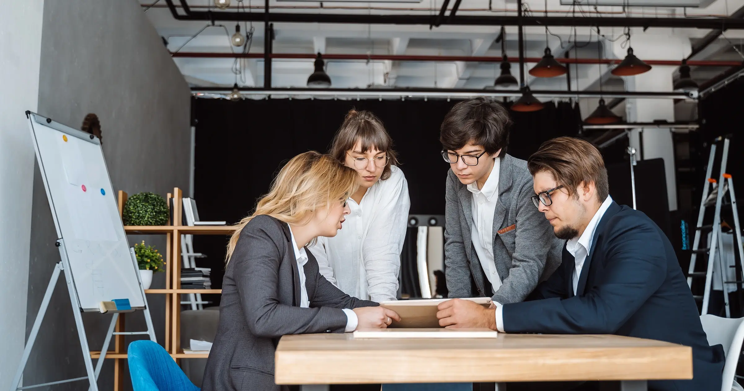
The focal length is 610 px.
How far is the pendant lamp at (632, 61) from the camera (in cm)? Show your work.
Opposite edges: (633, 51), (611, 73)
Real size ≈ 29.9 cm
Size in pixels = sqrt((633 - 611)^2 + (73 - 51)^2) = 31 px
Distance = focal length * real size / size in pixels = 610 * 29.9 / 31 = 588.4 cm
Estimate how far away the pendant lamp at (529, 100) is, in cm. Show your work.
Opposite edges: (510, 106), (544, 106)
Real size ≈ 35.4 cm
Size in pixels = 544 - 510 = 34 px
Distance = focal length * real size / size in pixels = 610 * 35.4 / 34 = 635.1 cm
